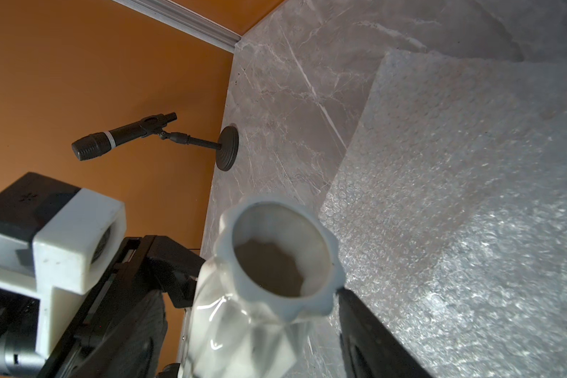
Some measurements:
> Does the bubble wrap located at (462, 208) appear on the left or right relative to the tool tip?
right
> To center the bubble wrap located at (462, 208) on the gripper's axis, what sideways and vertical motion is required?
right by 0.183 metres; down by 0.037 metres
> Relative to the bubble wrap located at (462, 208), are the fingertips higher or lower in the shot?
lower
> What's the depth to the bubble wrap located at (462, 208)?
roughly 0.209 metres
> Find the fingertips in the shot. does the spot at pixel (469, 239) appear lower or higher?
higher
